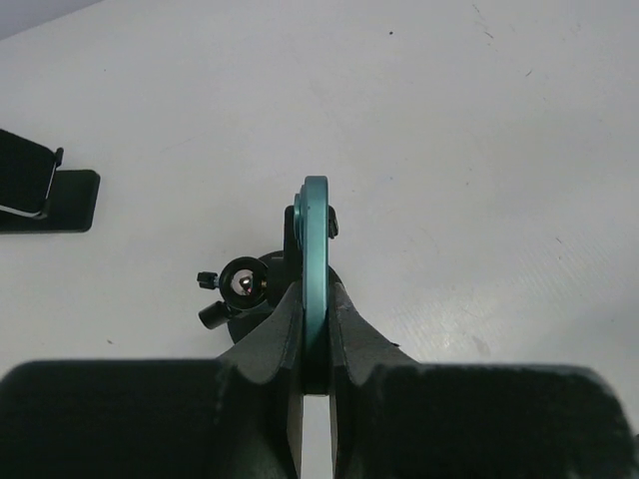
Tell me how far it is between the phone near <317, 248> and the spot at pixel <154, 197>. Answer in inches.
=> Approximately 13.5 inches.
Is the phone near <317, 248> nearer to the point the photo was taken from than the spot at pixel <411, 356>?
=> Yes.
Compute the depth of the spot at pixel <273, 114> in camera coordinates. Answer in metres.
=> Approximately 0.432 metres.
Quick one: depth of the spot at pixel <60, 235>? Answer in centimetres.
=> Approximately 40.1 centimetres.
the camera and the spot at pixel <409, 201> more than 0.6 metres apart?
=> No.
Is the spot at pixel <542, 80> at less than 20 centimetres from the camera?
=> No.
